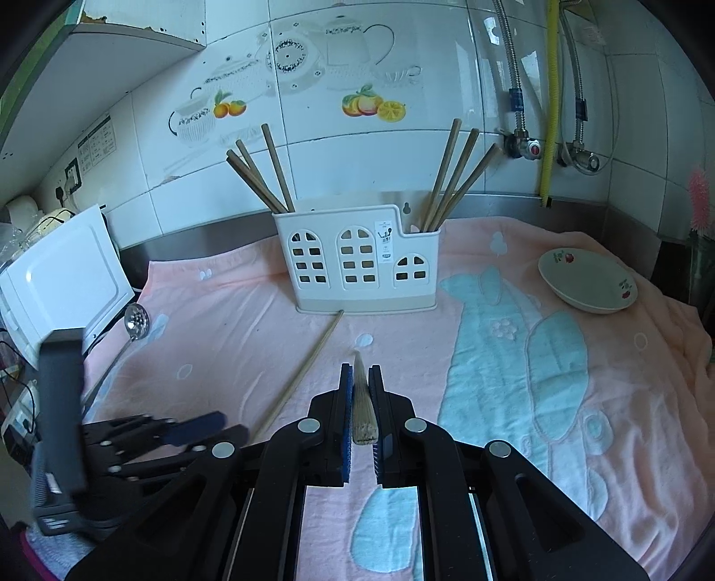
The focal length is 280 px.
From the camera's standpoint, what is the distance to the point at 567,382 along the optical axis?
21.9 centimetres

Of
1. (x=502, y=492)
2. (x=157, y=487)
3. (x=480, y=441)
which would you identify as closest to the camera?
(x=502, y=492)

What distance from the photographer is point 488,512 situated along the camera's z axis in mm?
48

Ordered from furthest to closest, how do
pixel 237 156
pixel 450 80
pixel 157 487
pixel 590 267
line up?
1. pixel 590 267
2. pixel 450 80
3. pixel 237 156
4. pixel 157 487

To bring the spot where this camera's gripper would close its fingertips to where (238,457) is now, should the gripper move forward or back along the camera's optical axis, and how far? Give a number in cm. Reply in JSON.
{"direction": "back", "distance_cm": 6.6}

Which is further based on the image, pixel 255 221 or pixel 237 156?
pixel 255 221

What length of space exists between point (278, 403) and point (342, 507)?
123 mm

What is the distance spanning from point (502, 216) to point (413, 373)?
329 millimetres

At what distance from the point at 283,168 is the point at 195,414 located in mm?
395

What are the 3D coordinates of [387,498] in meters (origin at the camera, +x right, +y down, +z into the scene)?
(0.024, 0.147, 0.170)

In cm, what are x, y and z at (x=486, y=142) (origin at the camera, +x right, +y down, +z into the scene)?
(22.0, -27.3, 36.9)

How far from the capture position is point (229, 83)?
319 mm

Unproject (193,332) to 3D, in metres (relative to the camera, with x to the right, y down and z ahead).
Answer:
(-0.249, 0.043, 0.366)

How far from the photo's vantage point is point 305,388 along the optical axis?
27.0 centimetres

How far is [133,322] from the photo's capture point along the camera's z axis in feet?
1.203

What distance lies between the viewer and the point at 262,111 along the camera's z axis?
35.7 cm

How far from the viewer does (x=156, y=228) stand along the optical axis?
48.0 centimetres

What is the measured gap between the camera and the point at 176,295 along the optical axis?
1.510ft

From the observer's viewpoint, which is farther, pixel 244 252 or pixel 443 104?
pixel 244 252

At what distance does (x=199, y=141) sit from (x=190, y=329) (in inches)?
13.39

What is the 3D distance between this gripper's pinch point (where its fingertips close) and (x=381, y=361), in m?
0.166

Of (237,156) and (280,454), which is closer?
(280,454)

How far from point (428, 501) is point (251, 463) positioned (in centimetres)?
5.1

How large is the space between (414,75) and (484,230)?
0.289 m

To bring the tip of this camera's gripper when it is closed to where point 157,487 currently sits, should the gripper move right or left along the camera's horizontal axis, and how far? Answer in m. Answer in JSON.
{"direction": "left", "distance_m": 0.103}

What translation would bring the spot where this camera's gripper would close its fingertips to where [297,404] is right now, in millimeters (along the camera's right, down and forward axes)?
(-59, 62, 125)

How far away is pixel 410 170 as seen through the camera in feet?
1.353
